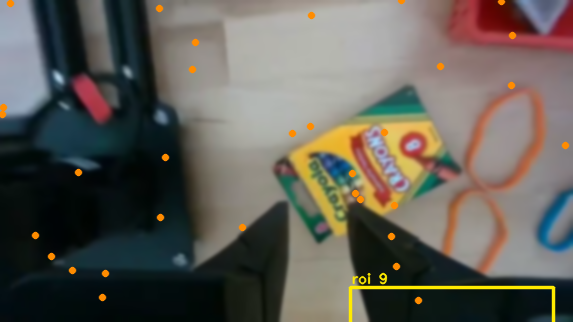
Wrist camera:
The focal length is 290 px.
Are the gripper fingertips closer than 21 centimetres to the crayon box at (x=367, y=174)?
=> yes
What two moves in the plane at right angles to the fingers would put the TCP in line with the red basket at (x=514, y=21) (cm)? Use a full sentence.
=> Centering the claw on the red basket at (x=514, y=21) means moving it 12.7 centimetres right and 7.7 centimetres up.
